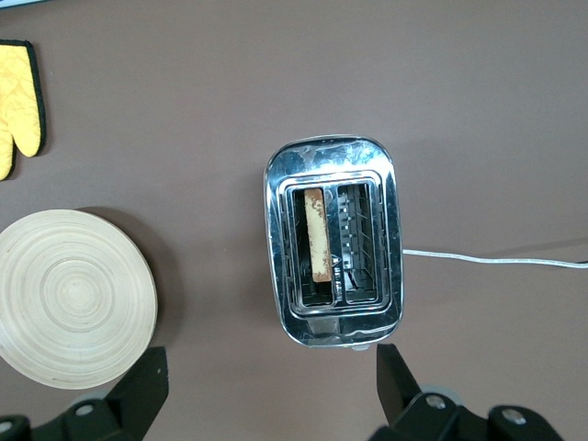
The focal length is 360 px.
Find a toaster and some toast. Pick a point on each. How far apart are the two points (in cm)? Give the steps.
Toaster: at (386, 249), depth ≈ 41.8 cm
Toast: at (317, 235), depth ≈ 40.9 cm
Offset in the image plane ≈ 8.3 cm
Depth offset = 41.8 − 40.9 = 0.9 cm
Straight-line distance = √(offset in the image plane² + depth offset²) = √(8.3² + 0.9²) = 8.3 cm
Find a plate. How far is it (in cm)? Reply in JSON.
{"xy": [73, 298], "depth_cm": 59.7}
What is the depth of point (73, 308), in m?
0.603
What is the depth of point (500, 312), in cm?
60.1
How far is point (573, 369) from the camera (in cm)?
60.6
